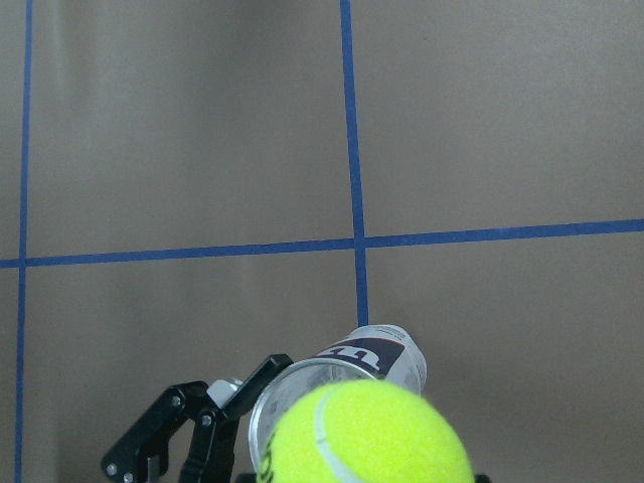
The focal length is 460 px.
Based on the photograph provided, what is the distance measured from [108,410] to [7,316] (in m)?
0.173

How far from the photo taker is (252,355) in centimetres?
45.5

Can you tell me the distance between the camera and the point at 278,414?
0.219 meters

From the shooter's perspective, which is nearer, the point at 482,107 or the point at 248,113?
the point at 482,107

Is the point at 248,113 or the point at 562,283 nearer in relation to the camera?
the point at 562,283

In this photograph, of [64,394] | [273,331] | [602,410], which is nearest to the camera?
[602,410]

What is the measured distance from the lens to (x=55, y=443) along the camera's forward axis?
0.509m

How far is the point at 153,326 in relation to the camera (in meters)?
0.487

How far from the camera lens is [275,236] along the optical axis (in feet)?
1.500

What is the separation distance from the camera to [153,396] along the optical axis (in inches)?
18.94

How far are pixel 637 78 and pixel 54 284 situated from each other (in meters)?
0.610

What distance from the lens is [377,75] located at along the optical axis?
441 millimetres

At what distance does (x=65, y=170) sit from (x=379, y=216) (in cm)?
36.8

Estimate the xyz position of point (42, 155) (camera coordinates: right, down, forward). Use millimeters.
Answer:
(-328, -99, 544)

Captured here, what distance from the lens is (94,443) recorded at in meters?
0.496

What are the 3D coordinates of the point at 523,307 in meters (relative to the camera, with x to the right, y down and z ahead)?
(0.170, 0.057, 0.391)

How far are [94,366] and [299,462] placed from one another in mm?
456

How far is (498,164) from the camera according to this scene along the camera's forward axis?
0.405 metres

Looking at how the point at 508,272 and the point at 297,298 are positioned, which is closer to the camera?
the point at 508,272

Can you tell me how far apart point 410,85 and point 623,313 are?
0.265 meters

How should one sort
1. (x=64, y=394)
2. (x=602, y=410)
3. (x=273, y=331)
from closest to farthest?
(x=602, y=410) < (x=273, y=331) < (x=64, y=394)

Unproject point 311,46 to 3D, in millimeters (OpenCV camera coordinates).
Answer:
(-11, -192, 462)

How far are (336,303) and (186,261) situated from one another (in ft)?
0.543
